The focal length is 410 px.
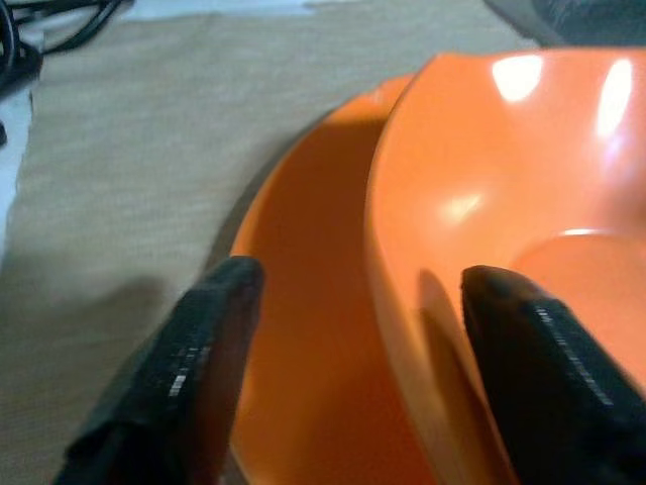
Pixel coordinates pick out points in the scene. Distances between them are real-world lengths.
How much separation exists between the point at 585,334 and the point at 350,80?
0.732 feet

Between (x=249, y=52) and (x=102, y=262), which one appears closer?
(x=102, y=262)

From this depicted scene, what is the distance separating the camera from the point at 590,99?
15.6 cm

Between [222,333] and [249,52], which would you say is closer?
[222,333]

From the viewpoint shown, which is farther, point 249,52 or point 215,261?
point 249,52

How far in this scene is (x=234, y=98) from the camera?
0.779ft

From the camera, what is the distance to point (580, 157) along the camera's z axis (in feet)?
0.530

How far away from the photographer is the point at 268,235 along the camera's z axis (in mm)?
156

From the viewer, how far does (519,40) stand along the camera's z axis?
0.304 meters

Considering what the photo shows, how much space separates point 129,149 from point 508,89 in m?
0.178

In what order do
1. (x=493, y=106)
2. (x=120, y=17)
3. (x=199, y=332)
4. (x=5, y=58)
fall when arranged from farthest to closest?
(x=120, y=17) → (x=5, y=58) → (x=493, y=106) → (x=199, y=332)

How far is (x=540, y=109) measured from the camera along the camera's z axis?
0.155 m

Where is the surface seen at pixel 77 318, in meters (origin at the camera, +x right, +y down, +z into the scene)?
(-0.091, 0.027, 0.149)

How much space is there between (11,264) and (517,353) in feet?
0.606

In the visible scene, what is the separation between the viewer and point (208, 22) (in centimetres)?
29.4

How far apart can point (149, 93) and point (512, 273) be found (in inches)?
8.94

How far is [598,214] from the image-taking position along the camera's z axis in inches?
6.55

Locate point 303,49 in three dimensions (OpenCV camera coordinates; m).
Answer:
(-0.017, -0.133, 0.277)

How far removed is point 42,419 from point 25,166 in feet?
0.432

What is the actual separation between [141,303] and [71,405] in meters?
0.039

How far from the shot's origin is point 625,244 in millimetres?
165

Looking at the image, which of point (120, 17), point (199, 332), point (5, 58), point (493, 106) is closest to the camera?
point (199, 332)

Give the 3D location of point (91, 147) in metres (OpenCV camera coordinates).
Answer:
(-0.122, -0.050, 0.209)
